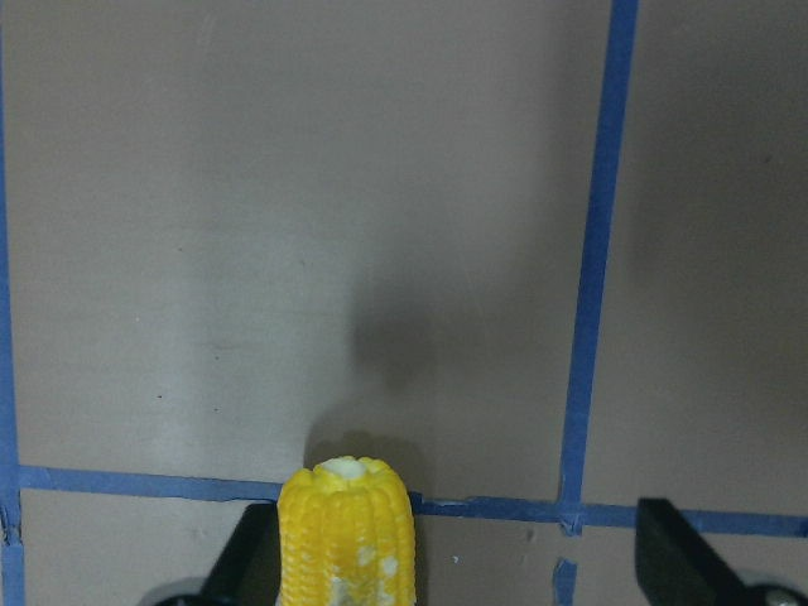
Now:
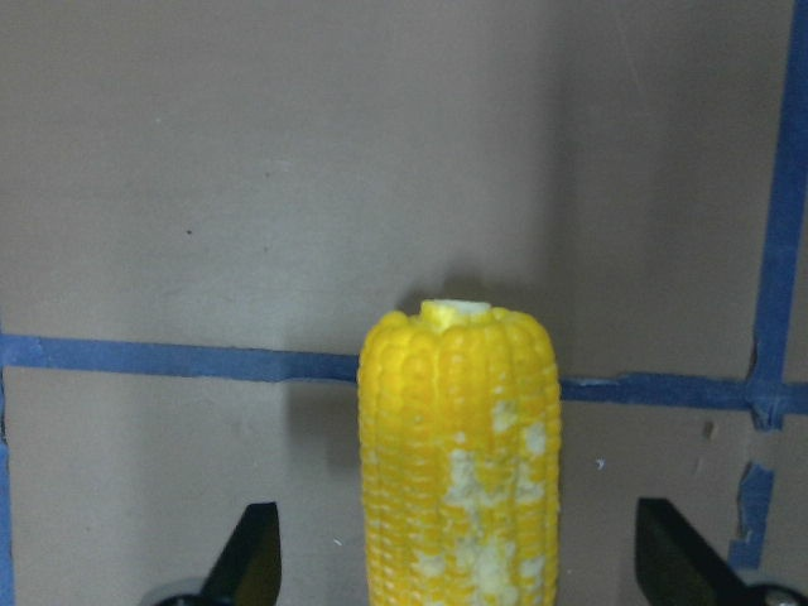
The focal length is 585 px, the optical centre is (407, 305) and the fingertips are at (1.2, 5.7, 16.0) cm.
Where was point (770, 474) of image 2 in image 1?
[574, 566]
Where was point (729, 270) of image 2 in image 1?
[541, 428]
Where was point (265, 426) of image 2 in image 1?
[215, 532]
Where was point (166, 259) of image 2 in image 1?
[142, 415]
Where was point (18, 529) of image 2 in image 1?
out of view
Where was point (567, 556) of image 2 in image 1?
out of view
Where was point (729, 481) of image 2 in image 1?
[545, 571]
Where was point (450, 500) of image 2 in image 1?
out of view
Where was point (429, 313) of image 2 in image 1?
[324, 476]
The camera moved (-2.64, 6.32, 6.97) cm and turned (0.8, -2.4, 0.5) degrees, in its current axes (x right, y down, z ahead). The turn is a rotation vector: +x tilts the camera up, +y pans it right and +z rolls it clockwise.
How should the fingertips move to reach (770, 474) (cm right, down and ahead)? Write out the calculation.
Match in image 1: (574, 566)
Lens distortion: small
Without the rotation = (574, 566) rotated by (-0.8, 2.4, -0.5) degrees = (604, 578)
Parallax in x = 604 - 770 = -166 px
Pixels from centre = 604 - 407 = 197 px
Depth = (focal length * move right - pixels from centre * move ahead) / parallax = (585 * (-2.64) - 197 * 6.97) / (-166) = (-1544.4 - 1373.09) / (-166) = -2917.49 / (-166) = 17.6 cm
Right of the camera = (x - centre x) * depth / focal length = (770 - 407) * 17.6 / 585 = 10.9 cm
Down from the camera = (y - centre y) * depth / focal length = (474 - 305) * 17.6 / 585 = 5.1 cm
Offset = (right, down, depth) - fingertips = (10.9, 5.1, 17.6) - (1.2, 5.7, 16.0) = (9.7, -0.6, 1.6) cm
Between the fingers? no
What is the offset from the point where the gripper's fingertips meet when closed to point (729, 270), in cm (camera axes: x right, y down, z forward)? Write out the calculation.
Match in image 1: (541, 428)
Lens distortion: small
Without the rotation = (541, 428) rotated by (-0.8, 2.4, -0.5) degrees = (569, 437)
Parallax in y = 437 - 270 = 167 px
Pixels from centre = 437 - 305 = 132 px
Depth = (focal length * move down - pixels from centre * move ahead) / parallax = (585 * 6.32 - 132 * 6.97) / 167 = (3697.2 - 920.04) / 167 = 2777.16 / 167 = 16.6 cm
Right of the camera = (x - centre x) * depth / focal length = (729 - 407) * 16.6 / 585 = 9.1 cm
Down from the camera = (y - centre y) * depth / focal length = (270 - 305) * 16.6 / 585 = -1.0 cm
Offset = (right, down, depth) - fingertips = (9.1, -1.0, 16.6) - (1.2, 5.7, 16.0) = (7.9, -6.7, 0.6) cm
Between the fingers? no
